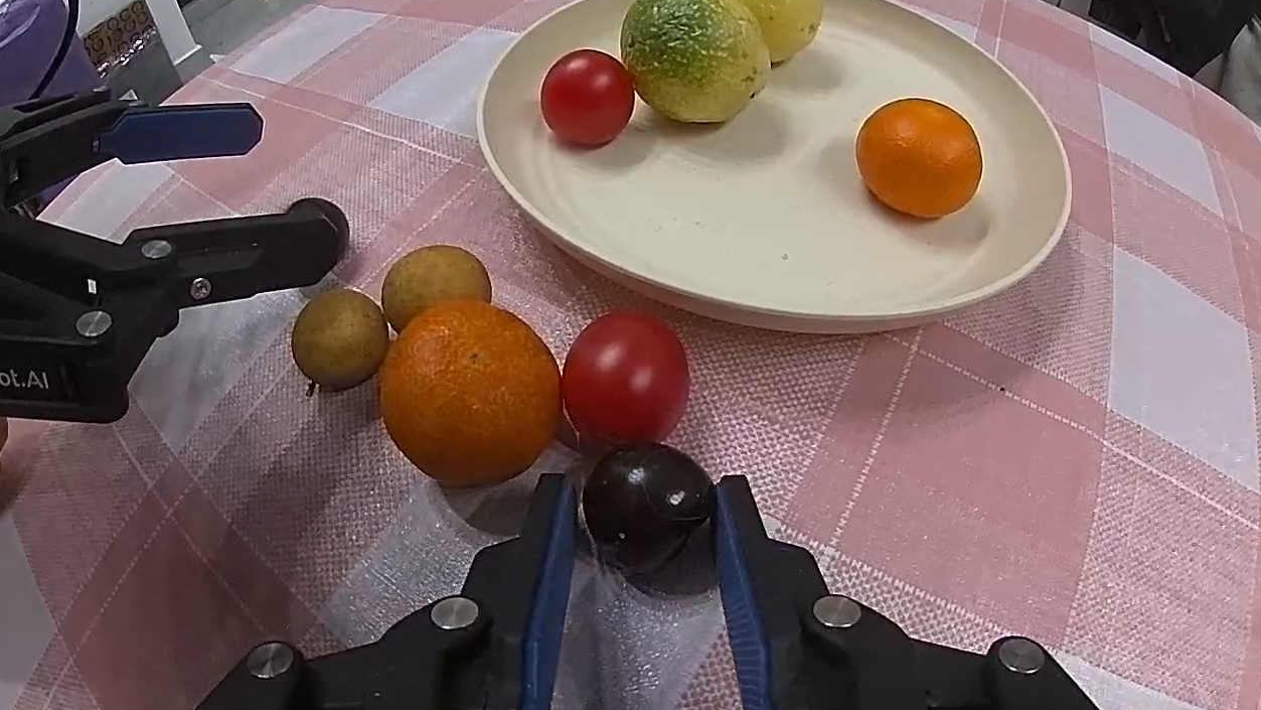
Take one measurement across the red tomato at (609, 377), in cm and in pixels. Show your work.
Physical size ≈ 2.8 cm
Edges: (563, 377), (689, 377)
Apparent size = 689 − 563 = 126 px
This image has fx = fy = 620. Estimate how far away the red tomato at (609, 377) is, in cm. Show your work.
Distance = focal length × physical size / apparent size = 620 × 2.8 / 126 = 13.8 cm
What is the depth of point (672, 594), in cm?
12.5
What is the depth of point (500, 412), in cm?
12.2
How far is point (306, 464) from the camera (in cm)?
14.5
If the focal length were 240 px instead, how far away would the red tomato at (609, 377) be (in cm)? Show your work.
Distance = focal length × physical size / apparent size = 240 × 2.8 / 126 = 5.3 cm
